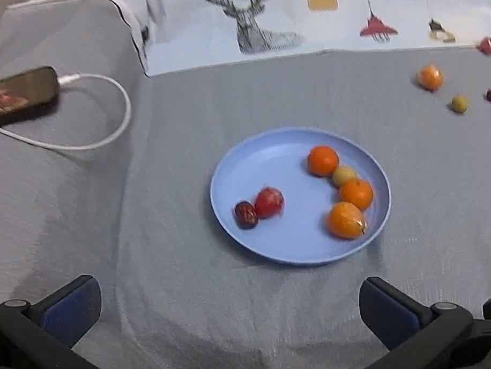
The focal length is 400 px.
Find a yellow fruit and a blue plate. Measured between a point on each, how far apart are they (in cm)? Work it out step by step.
Yellow fruit: at (347, 221), depth ≈ 39.1 cm
Blue plate: at (272, 158), depth ≈ 48.8 cm
Difference across the image ≈ 9.6 cm
Depth difference = 48.8 - 39.1 = 9.7 cm
Straight-line distance = √(difference across the image² + depth difference²) = √(9.6² + 9.7²) = 13.6 cm
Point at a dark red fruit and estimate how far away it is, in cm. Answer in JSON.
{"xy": [269, 199], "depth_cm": 42.0}
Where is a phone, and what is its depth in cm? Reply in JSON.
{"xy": [28, 95], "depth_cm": 34.7}
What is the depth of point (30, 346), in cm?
7.2
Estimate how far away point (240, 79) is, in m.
0.636
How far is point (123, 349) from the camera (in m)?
0.339
